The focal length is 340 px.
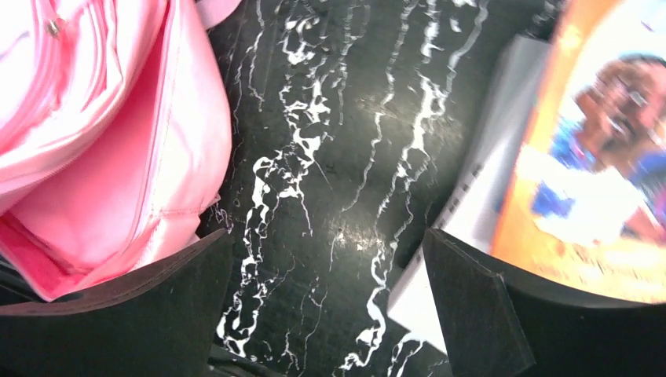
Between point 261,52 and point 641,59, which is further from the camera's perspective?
point 261,52

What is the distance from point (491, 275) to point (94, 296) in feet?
0.316

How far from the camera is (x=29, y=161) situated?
0.214 meters

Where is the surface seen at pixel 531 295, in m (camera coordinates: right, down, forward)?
(0.043, 0.022, 0.073)

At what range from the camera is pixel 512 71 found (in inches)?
9.77

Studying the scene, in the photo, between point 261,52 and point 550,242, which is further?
point 261,52

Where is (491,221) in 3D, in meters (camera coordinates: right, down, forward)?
(0.102, 0.019, 0.220)

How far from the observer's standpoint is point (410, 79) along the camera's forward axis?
0.989ft

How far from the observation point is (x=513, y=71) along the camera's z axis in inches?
9.75

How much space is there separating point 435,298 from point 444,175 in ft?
0.622

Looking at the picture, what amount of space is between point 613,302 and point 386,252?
0.263 metres

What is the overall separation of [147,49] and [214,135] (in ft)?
0.277

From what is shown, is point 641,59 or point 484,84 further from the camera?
point 484,84

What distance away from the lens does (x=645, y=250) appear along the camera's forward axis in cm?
17.5

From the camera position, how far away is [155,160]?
27.3cm

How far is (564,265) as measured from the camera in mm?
186

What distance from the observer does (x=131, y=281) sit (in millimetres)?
87
